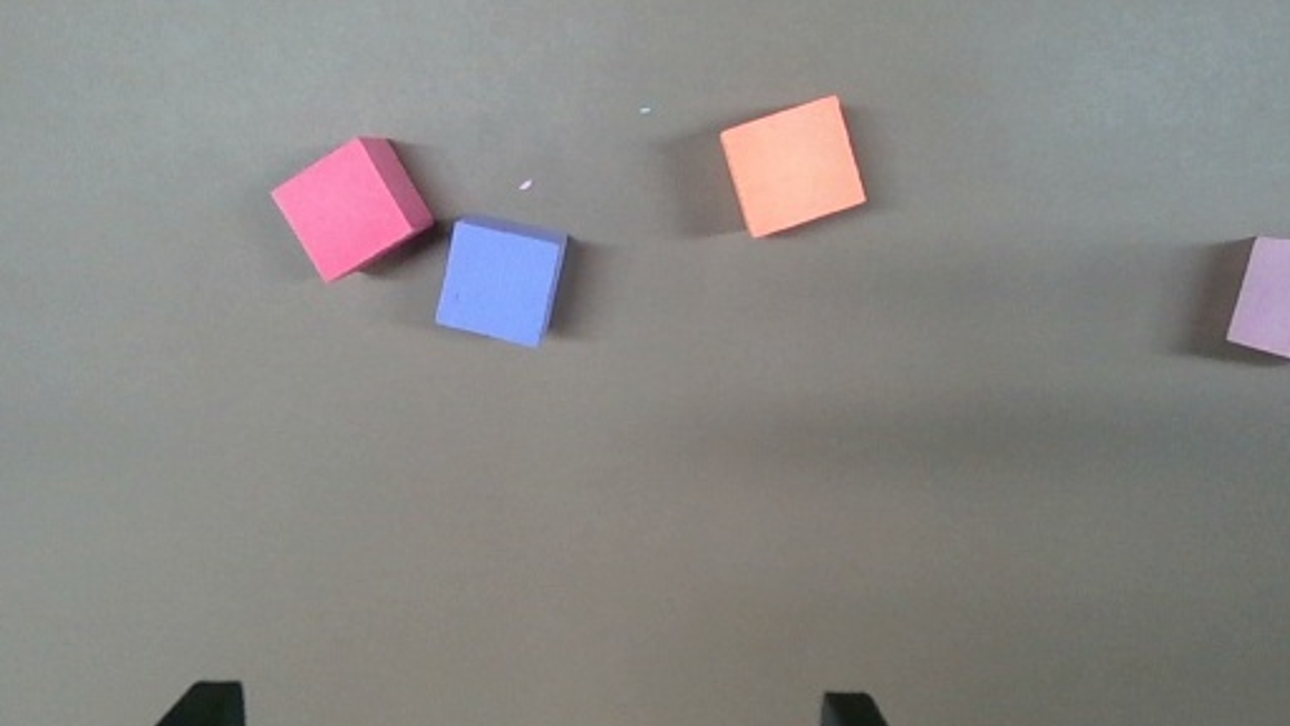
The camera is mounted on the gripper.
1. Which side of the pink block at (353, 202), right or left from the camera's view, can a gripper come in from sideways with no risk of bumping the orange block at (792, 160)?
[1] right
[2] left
2
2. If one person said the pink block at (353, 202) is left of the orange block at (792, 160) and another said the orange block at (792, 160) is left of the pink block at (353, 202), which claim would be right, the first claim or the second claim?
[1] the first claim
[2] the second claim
1
